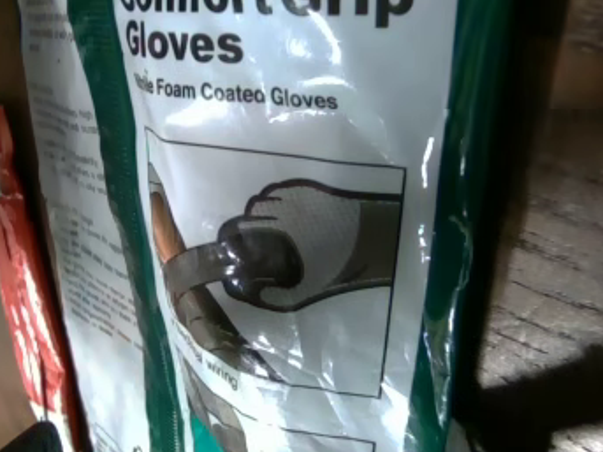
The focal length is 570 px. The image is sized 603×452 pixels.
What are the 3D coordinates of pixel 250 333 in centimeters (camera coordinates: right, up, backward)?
(-0.9, -1.8, -9.5)

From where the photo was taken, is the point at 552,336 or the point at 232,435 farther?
the point at 232,435

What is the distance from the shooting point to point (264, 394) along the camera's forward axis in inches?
3.85

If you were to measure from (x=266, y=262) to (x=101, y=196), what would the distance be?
0.06 meters

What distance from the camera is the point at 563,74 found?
69 mm

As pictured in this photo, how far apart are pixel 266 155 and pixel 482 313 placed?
0.04 m

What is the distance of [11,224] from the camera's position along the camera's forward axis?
0.623ft

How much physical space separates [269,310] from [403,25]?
4.6 cm

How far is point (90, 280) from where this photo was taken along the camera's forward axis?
156mm

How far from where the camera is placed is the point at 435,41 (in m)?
0.07

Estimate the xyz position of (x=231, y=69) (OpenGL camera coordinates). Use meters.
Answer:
(-0.010, 0.022, -0.081)

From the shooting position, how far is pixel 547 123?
0.236 feet

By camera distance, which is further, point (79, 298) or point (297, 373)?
point (79, 298)

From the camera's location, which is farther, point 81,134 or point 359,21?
point 81,134

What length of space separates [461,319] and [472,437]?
0.02 meters

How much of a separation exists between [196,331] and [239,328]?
0.49 inches

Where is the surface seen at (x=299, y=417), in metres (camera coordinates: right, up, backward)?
(0.000, -0.033, -0.096)

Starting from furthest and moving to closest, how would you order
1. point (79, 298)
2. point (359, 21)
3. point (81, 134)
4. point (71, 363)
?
point (71, 363), point (79, 298), point (81, 134), point (359, 21)

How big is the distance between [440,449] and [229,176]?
0.05 meters

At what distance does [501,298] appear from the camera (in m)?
0.08

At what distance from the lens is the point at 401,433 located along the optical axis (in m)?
0.09

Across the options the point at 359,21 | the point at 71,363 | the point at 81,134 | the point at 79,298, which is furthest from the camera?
the point at 71,363

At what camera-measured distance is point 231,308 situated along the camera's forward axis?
95mm
